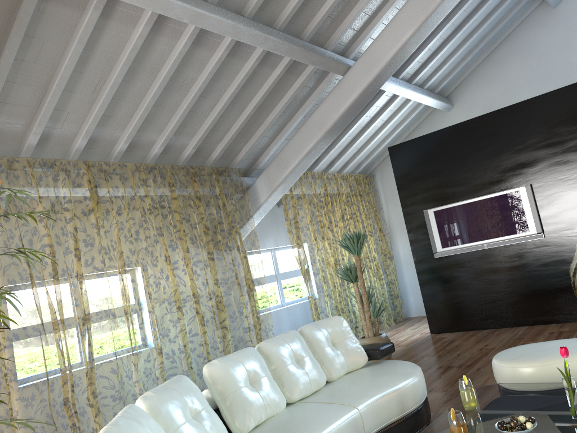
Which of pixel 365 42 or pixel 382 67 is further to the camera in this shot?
pixel 365 42

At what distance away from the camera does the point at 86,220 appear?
9.54 m

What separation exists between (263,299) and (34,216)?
4786mm

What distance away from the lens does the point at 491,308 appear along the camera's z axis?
20.3 feet

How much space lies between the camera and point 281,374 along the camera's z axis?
3.17 m

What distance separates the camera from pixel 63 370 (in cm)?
1217

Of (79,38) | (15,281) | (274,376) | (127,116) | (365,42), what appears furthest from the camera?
(15,281)

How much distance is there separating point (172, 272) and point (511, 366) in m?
11.7

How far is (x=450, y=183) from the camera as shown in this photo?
6434 mm

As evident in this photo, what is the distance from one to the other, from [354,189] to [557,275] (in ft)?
31.9

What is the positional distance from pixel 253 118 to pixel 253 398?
11.8 feet

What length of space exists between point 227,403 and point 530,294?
449cm

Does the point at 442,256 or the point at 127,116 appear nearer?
the point at 127,116

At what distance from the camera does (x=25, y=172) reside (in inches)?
357

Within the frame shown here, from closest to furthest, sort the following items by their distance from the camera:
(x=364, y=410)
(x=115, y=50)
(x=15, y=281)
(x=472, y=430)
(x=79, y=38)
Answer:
(x=472, y=430) < (x=364, y=410) < (x=79, y=38) < (x=115, y=50) < (x=15, y=281)

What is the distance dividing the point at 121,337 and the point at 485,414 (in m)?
7.58

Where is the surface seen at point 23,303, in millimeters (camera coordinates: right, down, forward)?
(-4589, 1507, 8649)

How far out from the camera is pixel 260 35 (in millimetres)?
4307

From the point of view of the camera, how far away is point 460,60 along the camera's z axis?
24.3ft

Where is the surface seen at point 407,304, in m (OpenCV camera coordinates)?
(2.06, 1.52, 8.68)

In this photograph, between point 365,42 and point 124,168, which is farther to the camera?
point 124,168

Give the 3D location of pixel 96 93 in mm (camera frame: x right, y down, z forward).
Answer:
(-1613, -1027, 4189)

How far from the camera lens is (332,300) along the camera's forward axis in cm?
1310
